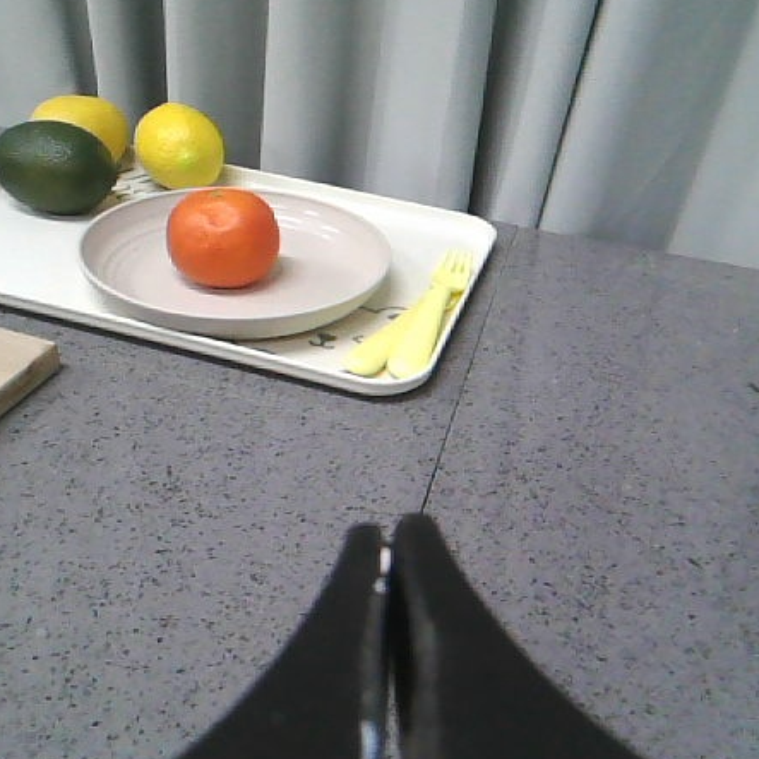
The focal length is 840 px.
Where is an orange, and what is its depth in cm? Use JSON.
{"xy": [221, 230], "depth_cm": 50.6}
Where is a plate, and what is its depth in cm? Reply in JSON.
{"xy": [334, 256], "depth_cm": 59.4}
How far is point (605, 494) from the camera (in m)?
0.400
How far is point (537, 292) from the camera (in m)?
0.591
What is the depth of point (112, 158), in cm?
63.3
